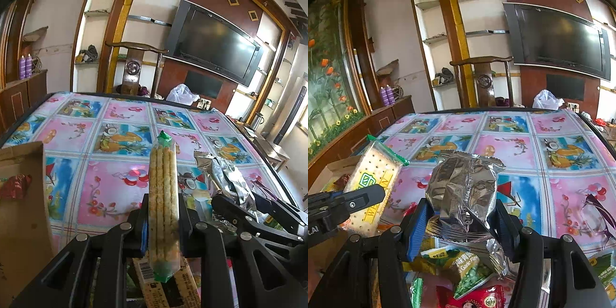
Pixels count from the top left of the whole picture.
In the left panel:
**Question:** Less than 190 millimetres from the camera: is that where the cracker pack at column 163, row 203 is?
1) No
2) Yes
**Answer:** 2

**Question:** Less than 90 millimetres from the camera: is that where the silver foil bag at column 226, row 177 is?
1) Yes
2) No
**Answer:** 2

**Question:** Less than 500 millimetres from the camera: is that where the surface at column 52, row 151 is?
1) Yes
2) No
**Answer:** 1

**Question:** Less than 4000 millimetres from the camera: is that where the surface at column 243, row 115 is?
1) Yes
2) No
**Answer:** 1

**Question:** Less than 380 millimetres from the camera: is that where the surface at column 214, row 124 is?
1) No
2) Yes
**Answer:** 1

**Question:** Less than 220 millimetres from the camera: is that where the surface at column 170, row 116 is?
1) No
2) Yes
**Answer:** 1

